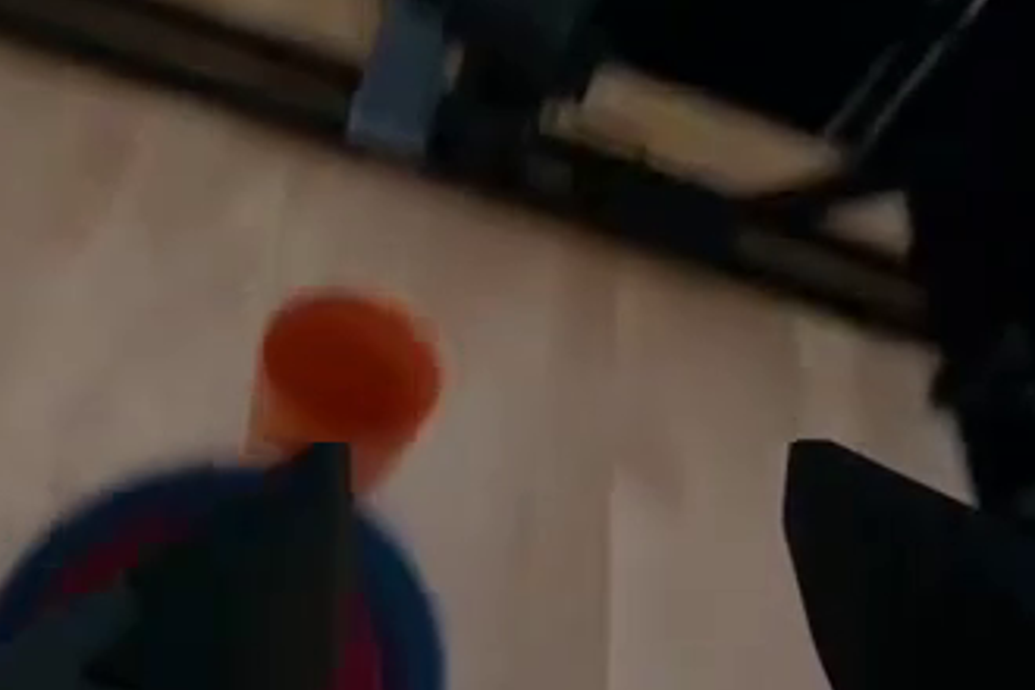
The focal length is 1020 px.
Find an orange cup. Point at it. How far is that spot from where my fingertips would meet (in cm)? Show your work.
Where the fingertips would meet: at (565, 490), depth ≈ 11.0 cm
Orange cup: at (349, 371), depth ≈ 39.9 cm
Forward = object depth - fingertip depth = 39.9 - 11.0 = 28.9 cm
Right of the fingertips ≈ -5.8 cm
Down from the fingertips ≈ 0.4 cm
Total distance = sqrt(forward^2 + right^2 + down^2) = sqrt(28.9^2 + (-5.8)^2 + 0.4^2) = 29.5 cm
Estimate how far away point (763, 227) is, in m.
0.66
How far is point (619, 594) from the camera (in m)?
0.48
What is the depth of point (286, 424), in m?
0.39
